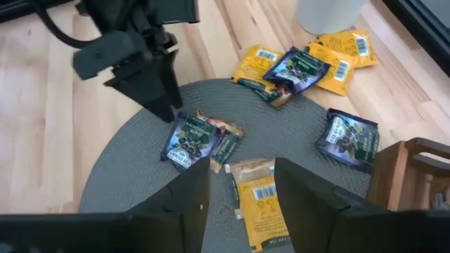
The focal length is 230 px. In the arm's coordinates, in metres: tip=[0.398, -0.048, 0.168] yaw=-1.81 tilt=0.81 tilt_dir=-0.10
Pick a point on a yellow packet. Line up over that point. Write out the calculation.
Yellow packet: at (256, 200)
Where the gripper would land: (253, 205)
Gap right in the picture ≈ 0.005 m
Gap up in the picture ≈ 0.005 m
Picture right, in the arm's axes = (cos(yaw), sin(yaw)) = (cos(-1.81), sin(-1.81)) = (-0.237, -0.972)
Picture up, in the arm's axes = (-sin(yaw), cos(yaw)) = (0.972, -0.237)
Move = gap right × picture right + gap up × picture up = 0.005 × (-0.237, -0.972) + 0.005 × (0.972, -0.237) = (0.004, -0.006) m
New position = tip + move = (0.398, -0.048) + (0.004, -0.006) = (0.402, -0.054) m
Length of the move = √(0.004² + (-0.006)²) = 0.007 m
Already lined up (within 0.02 m)? 0.007 < 0.02, so yes
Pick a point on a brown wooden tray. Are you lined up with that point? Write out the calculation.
Brown wooden tray: at (415, 158)
Where the gripper would land: (253, 205)
Gap right in the picture ≈ 0.168 m
Gap up in the picture ≈ 0.041 m
Picture right, in the arm's axes = (cos(yaw), sin(yaw)) = (cos(-1.81), sin(-1.81)) = (-0.237, -0.972)
Picture up, in the arm's axes = (-sin(yaw), cos(yaw)) = (0.972, -0.237)
Move = gap right × picture right + gap up × picture up = 0.168 × (-0.237, -0.972) + 0.041 × (0.972, -0.237) = (0.000, -0.173) m
New position = tip + move = (0.398, -0.048) + (0.000, -0.173) = (0.398, -0.221) m
Length of the move = √(0.000² + (-0.173)²) = 0.173 m
Lined up (within 0.02 m)? 0.173 ≥ 0.02, so no
